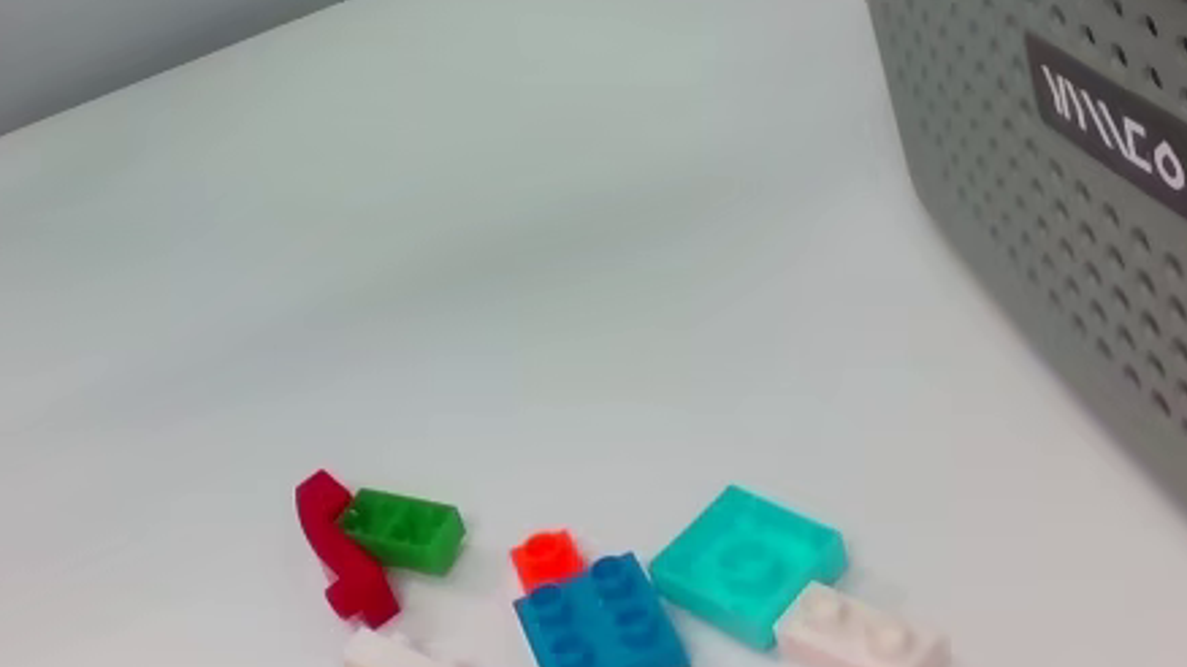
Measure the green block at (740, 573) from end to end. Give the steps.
Actual size ≈ 3.3 cm
Endpoints: (700, 616), (796, 516)
Size in the image = √((796 − 700)² + (616 − 516)²) = 139 px
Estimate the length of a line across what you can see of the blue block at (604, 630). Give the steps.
Actual size ≈ 3.1 cm
Endpoints: (538, 659), (662, 606)
Size in the image = √((662 − 538)² + (659 − 606)²) = 135 px
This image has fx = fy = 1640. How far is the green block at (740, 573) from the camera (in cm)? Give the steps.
Distance = focal length × actual size / size in the image = 1640 × 3.3 / 139 = 38.9 cm
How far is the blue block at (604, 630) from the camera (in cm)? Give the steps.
Distance = focal length × actual size / size in the image = 1640 × 3.1 / 135 = 37.7 cm
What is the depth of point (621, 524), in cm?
41.4
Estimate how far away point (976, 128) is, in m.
0.389
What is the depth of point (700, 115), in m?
0.567
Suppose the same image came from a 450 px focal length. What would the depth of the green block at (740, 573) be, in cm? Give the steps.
Distance = focal length × actual size / size in the image = 450 × 3.3 / 139 = 10.7 cm
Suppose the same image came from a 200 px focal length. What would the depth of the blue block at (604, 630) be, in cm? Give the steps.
Distance = focal length × actual size / size in the image = 200 × 3.1 / 135 = 4.6 cm
